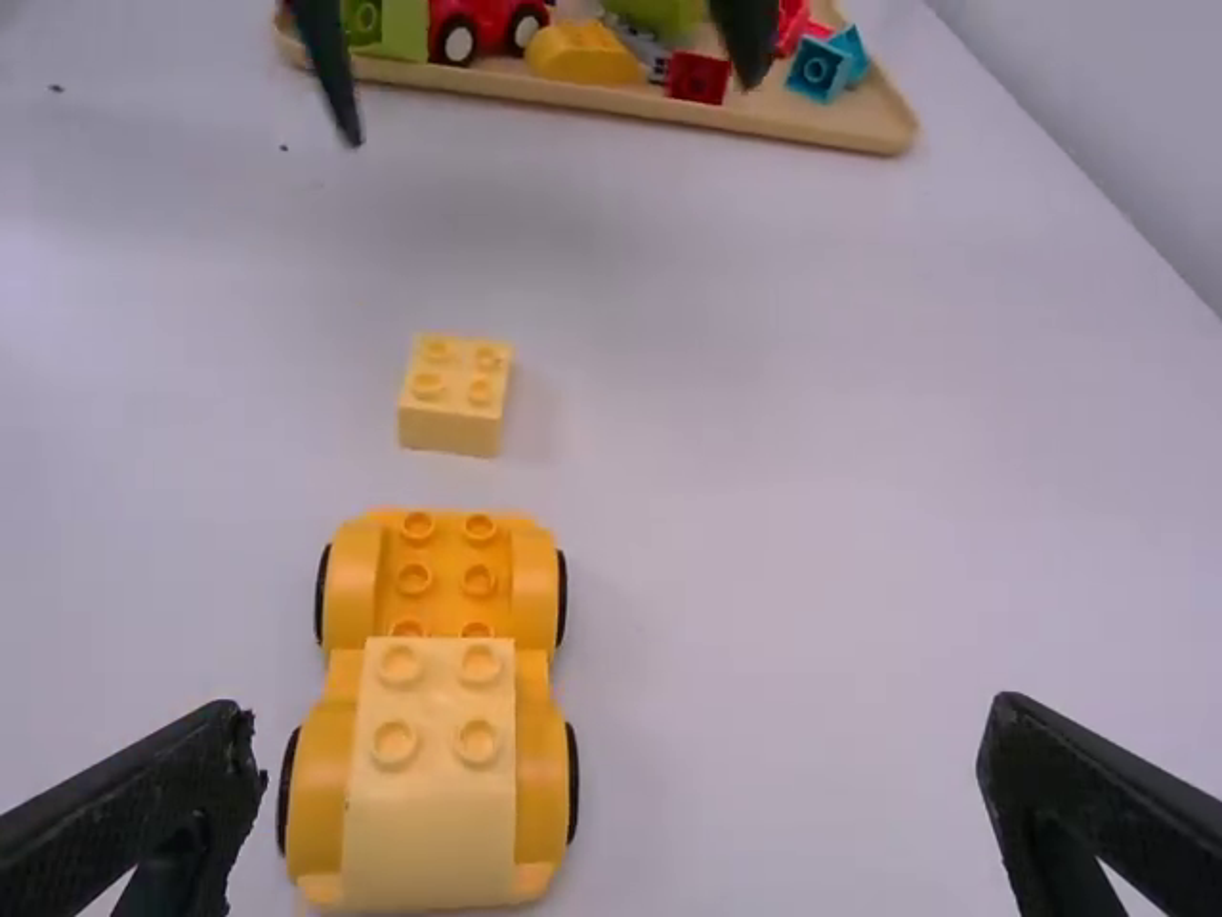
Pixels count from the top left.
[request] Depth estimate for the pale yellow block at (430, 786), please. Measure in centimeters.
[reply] Looks like 14.4 centimeters.
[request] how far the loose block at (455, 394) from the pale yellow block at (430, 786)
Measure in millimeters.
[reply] Around 126 millimeters.
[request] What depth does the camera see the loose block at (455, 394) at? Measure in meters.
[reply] That's 0.236 meters.
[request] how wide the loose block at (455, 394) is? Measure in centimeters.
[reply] It measures about 3.1 centimeters.
